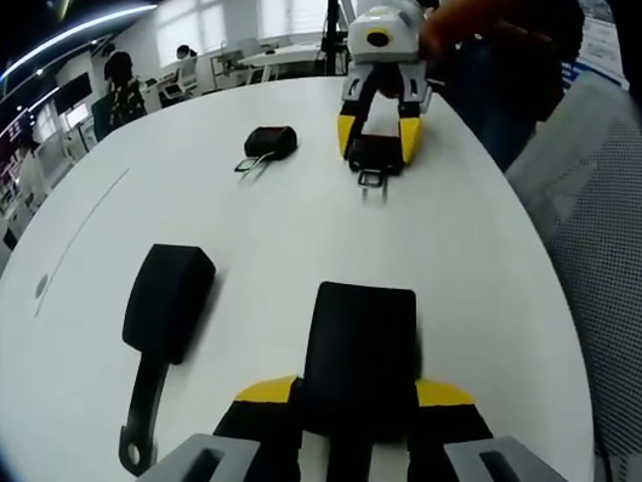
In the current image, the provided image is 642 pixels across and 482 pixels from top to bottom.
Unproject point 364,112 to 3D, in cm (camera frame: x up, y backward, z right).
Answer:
(14.9, -26.6, 4.6)

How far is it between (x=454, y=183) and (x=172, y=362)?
0.895ft

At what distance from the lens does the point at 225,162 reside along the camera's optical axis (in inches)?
11.39

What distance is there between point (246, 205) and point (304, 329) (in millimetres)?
129

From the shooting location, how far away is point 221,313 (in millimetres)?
152

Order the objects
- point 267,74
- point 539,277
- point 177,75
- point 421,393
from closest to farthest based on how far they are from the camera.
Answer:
point 421,393 → point 539,277 → point 267,74 → point 177,75

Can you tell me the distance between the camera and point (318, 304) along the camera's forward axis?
0.391ft

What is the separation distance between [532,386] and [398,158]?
0.222 meters

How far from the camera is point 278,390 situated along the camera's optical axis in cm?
8.7

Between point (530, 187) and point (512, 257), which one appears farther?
point (530, 187)

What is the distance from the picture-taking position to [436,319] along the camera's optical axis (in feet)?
0.442

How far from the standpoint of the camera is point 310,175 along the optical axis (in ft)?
0.806

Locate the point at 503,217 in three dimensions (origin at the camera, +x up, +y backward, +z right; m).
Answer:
(0.024, -0.188, 0.161)

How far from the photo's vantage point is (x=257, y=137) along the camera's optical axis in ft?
0.871

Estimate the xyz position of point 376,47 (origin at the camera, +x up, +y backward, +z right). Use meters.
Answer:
(0.212, -0.217, 0.052)

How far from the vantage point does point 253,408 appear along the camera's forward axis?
72mm

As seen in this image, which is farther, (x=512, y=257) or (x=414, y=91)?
(x=414, y=91)

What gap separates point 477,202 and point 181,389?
0.897 feet

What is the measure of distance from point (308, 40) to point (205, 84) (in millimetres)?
1827

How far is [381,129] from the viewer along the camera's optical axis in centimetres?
31.5

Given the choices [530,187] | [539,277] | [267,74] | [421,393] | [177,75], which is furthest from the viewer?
[177,75]

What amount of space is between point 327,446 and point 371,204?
17.6 cm

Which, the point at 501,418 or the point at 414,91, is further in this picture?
the point at 414,91
